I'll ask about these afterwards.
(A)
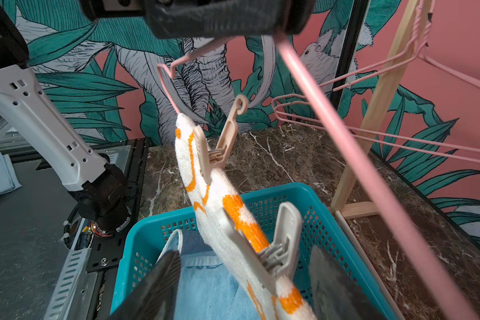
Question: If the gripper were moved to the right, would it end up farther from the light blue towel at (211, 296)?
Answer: Yes.

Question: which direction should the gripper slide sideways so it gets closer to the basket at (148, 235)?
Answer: Left.

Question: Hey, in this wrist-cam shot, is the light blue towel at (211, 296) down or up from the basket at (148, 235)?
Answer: Down.

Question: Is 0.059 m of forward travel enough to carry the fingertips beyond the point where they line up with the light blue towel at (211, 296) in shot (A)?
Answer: No.

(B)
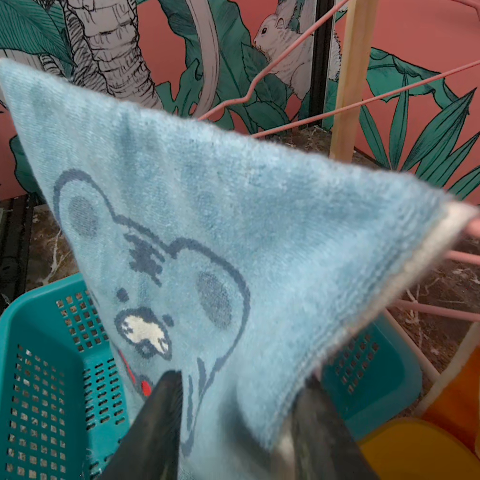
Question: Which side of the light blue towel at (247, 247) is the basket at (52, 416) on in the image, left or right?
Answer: Left.

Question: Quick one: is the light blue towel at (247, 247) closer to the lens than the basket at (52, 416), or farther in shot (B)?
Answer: Closer.

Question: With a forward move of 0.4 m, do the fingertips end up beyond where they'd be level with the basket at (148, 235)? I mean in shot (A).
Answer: Yes.

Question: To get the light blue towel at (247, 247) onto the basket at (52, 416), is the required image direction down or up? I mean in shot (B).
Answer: Down.

